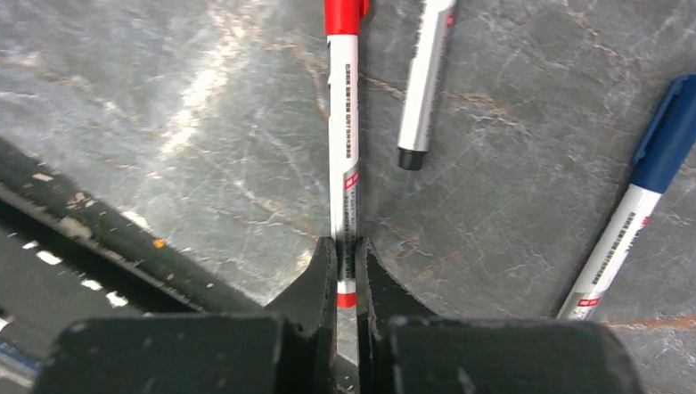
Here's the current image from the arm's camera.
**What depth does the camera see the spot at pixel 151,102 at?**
About 0.144 m.

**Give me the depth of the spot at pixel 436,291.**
About 0.162 m.

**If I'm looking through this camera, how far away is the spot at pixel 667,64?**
About 0.129 m.

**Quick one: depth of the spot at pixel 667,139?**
About 0.129 m.

